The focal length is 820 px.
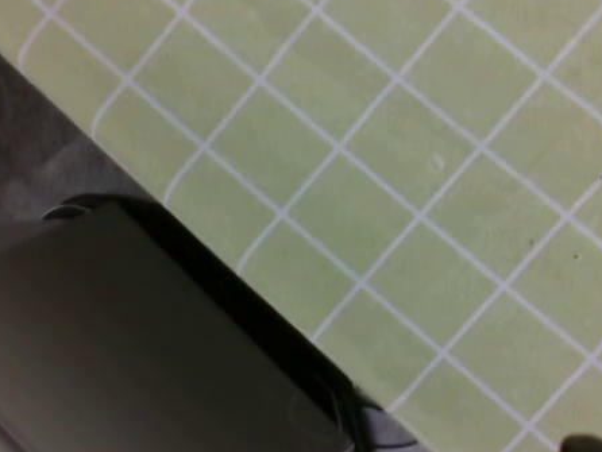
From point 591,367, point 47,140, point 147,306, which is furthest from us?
point 47,140

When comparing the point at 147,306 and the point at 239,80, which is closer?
the point at 239,80

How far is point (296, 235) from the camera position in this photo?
37.8 centimetres

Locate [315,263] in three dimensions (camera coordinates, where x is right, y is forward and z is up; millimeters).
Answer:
(7, 376, -17)

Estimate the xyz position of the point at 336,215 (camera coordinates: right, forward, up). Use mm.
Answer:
(16, 376, 5)

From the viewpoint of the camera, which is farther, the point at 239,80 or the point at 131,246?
the point at 131,246

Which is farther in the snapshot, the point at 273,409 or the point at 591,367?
the point at 273,409

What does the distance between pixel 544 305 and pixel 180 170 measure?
177 millimetres

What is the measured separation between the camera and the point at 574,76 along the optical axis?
0.364m

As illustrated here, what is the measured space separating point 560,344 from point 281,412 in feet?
1.911

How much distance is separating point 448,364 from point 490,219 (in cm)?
6.8

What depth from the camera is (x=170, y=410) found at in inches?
30.44

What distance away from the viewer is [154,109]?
38.8 centimetres

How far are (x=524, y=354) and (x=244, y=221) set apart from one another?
14.0 centimetres

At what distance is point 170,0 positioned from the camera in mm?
388

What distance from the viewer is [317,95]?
378 millimetres

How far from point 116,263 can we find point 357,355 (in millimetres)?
586

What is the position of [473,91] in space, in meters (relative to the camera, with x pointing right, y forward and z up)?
(0.076, 0.369, 0.059)

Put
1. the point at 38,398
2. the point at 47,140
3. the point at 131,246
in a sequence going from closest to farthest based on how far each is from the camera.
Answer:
the point at 38,398 → the point at 131,246 → the point at 47,140

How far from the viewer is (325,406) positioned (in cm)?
106.4

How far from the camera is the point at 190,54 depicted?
0.386m

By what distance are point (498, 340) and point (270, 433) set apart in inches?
21.23

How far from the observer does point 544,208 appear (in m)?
0.364
